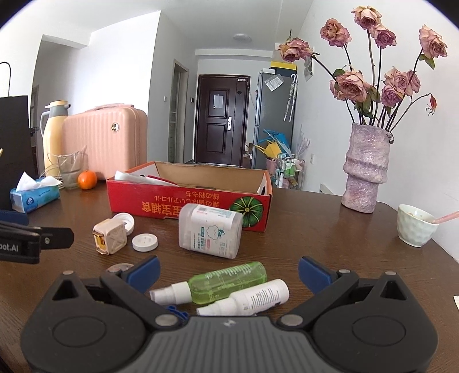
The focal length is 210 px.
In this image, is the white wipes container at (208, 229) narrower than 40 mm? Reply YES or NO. NO.
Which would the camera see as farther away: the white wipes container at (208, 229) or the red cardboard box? The red cardboard box.
